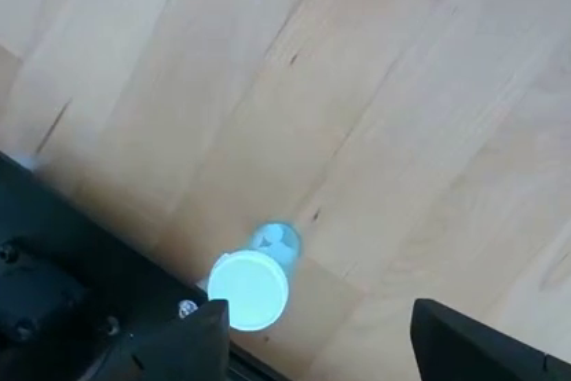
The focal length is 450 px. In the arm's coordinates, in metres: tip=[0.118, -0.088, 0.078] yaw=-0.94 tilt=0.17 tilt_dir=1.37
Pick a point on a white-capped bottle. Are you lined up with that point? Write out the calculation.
White-capped bottle: at (245, 290)
Where the gripper would land: (325, 241)
Error right in the image ≈ -0.026 m
Error up in the image ≈ -0.005 m
Image right, in the arm's axes = (cos(yaw), sin(yaw)) = (cos(-0.94), sin(-0.94)) = (0.590, -0.808)
Image up, in the arm's axes = (-sin(yaw), cos(yaw)) = (0.808, 0.590)
Move = error right * image right + error up * image up = -0.026 * (0.590, -0.808) + (-0.005) * (0.808, 0.590) = (-0.019, 0.018) m
Goal = tip + move = (0.118, -0.088) + (-0.019, 0.018) = (0.099, -0.070) m
Length of the move = sqrt((-0.019)^2 + 0.018^2) = 0.026 m
Lined up (within 0.02 m)? 0.026 >= 0.02, so no
